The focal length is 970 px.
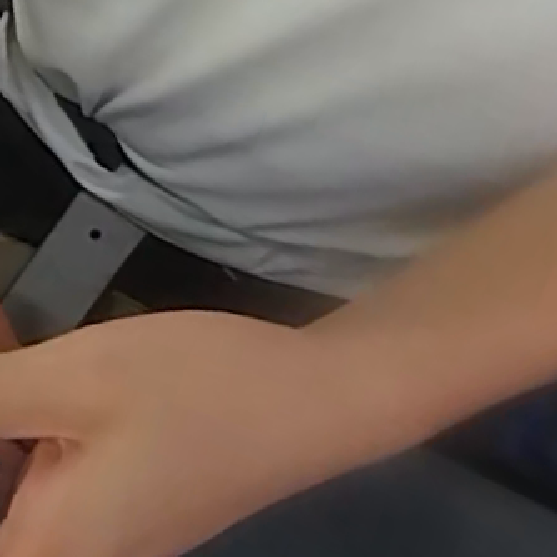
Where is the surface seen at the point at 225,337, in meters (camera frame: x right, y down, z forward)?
(-0.014, 0.016, 0.260)

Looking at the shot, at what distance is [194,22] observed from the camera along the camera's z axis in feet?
1.095

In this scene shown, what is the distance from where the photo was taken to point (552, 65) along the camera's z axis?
304 mm

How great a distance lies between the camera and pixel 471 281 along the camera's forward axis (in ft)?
0.932

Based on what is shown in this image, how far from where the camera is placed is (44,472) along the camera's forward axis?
0.246 m

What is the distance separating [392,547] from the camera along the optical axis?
13.65 inches

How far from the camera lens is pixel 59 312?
1.054 ft

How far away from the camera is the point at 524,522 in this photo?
0.351m

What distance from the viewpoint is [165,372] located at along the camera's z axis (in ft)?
0.808

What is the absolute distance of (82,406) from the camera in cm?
24.1

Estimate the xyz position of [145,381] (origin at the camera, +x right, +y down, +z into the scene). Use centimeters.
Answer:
(-3.4, 2.6, 24.3)

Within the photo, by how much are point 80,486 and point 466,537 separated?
16.3 cm

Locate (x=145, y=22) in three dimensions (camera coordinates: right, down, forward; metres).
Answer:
(-0.047, -0.091, 0.338)
